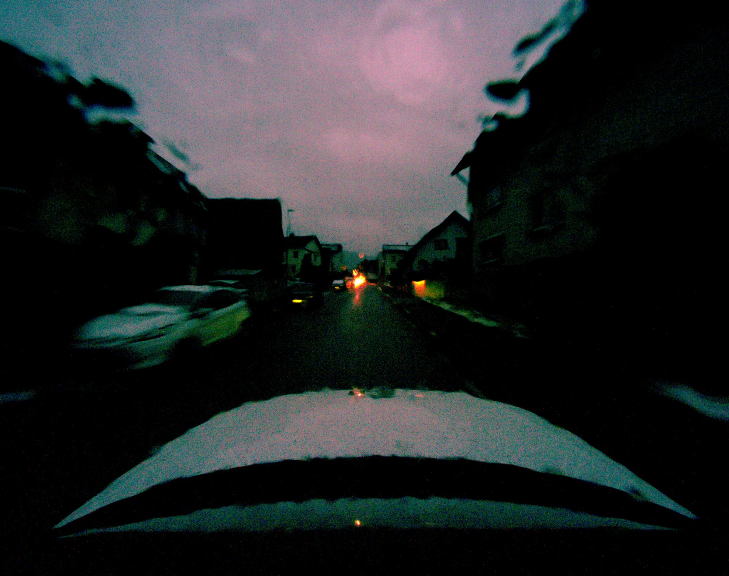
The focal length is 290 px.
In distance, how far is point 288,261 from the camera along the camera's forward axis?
50.1 m

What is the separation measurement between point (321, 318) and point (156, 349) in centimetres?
721

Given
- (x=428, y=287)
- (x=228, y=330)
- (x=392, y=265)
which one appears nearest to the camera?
(x=228, y=330)

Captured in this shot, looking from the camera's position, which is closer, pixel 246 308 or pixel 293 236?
pixel 246 308

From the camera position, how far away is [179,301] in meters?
5.63

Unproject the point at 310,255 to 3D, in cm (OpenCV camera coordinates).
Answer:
(-795, -472, 4309)

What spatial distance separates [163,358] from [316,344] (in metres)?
3.03

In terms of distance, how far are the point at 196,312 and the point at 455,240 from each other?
123ft

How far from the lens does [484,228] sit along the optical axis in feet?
46.1

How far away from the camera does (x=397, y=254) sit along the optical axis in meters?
68.6

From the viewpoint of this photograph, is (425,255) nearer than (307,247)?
Yes

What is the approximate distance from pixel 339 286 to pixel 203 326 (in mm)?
33492

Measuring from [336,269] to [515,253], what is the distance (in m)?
67.8

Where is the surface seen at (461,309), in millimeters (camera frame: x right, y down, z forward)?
(3944, 871, 11898)

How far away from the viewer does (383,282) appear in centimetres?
6978

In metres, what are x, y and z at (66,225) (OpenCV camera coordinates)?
(-11.95, -2.50, 11.89)

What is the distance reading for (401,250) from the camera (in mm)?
68375

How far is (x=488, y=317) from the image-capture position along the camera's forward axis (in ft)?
31.5

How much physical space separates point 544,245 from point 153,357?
10.7 metres

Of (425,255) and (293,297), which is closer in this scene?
(293,297)

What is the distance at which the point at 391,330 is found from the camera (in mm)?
8672

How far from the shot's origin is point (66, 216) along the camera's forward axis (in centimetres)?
1186

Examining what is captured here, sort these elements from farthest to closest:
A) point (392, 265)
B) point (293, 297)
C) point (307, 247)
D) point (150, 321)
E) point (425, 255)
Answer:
point (392, 265)
point (307, 247)
point (425, 255)
point (293, 297)
point (150, 321)
